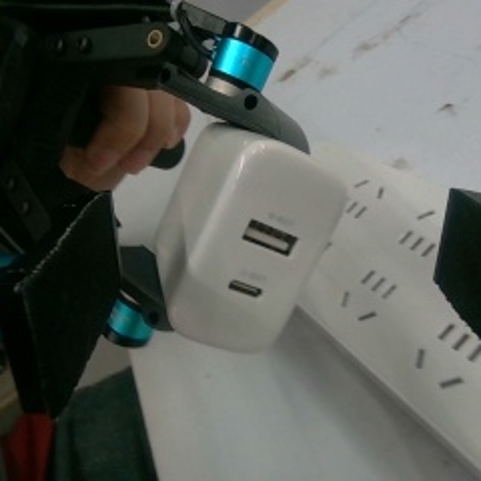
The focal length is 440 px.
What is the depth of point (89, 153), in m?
0.18
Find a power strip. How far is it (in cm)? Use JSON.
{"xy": [373, 297], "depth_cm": 18.9}
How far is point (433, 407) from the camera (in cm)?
15.1
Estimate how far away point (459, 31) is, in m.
0.31
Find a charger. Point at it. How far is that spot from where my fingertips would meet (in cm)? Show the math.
Where the fingertips would meet: pixel (278, 265), depth ≈ 11.2 cm
Charger: pixel (251, 215), depth ≈ 9.8 cm
Ahead = object depth - fingertip depth = 9.8 - 11.2 = -1.4 cm
Right of the fingertips ≈ -0.7 cm
Down from the fingertips ≈ -1.2 cm
Distance = √(ahead² + right² + down²) = √((-1.4)² + (-0.7)² + (-1.2)²) = 2.0 cm
